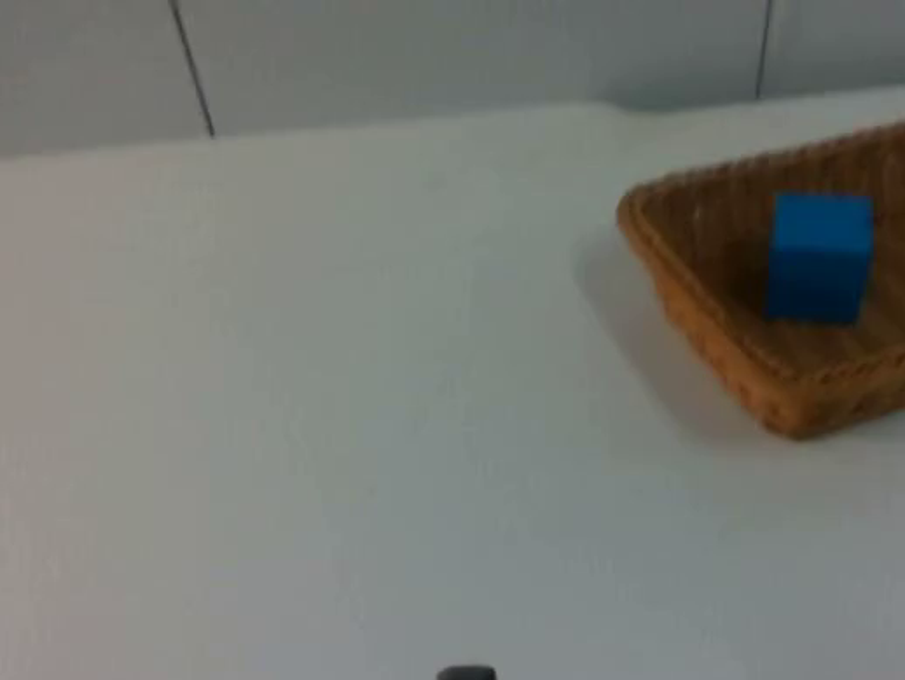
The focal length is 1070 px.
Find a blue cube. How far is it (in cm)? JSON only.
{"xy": [822, 245], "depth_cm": 55.5}
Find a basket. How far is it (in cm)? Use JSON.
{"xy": [689, 214], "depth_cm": 61.5}
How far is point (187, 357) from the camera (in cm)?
60.6
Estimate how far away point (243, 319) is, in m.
0.628
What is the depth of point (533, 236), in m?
0.680
